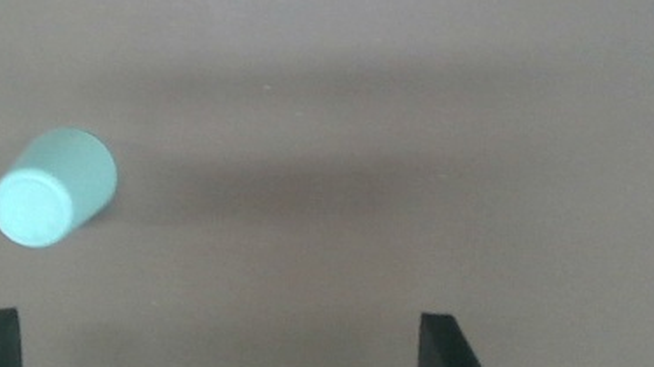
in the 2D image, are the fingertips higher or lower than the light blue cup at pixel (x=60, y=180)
lower
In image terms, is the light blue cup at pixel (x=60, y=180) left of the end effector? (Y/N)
Y
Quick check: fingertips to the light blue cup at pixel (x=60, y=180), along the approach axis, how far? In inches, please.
11.4 in
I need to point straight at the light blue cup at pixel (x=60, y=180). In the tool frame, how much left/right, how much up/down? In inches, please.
5.1 in left, 1.6 in down
